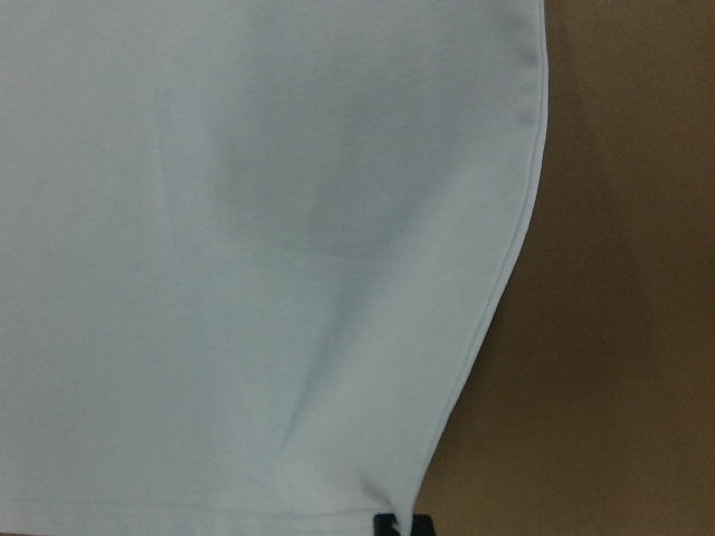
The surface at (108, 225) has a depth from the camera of 27.2 centimeters.
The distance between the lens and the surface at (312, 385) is 24.6 centimeters.
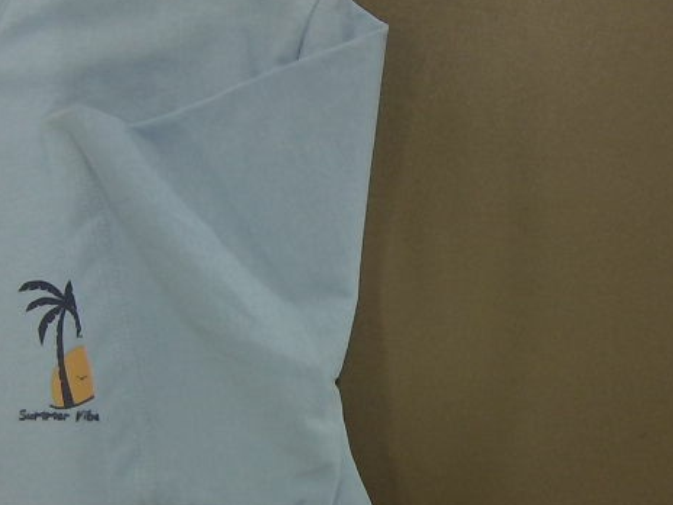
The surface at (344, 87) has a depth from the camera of 30.1 centimeters.
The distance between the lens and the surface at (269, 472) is 28.9 centimeters.
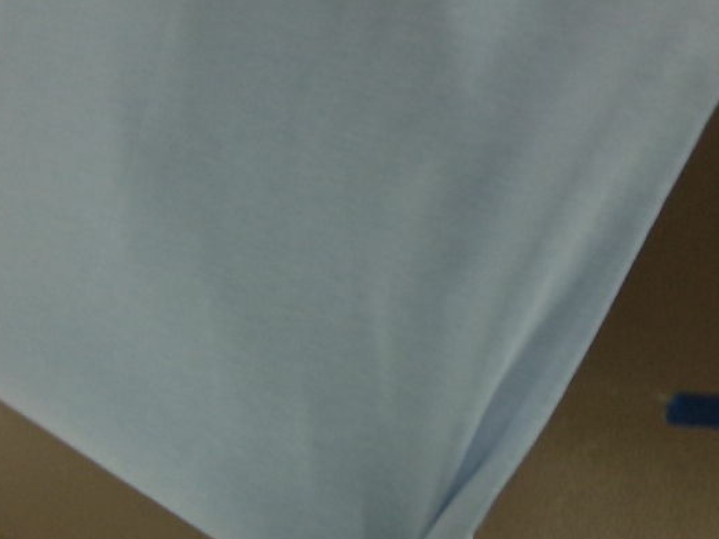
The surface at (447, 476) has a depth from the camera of 18.7 centimeters.
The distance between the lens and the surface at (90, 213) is 20.2 centimeters.
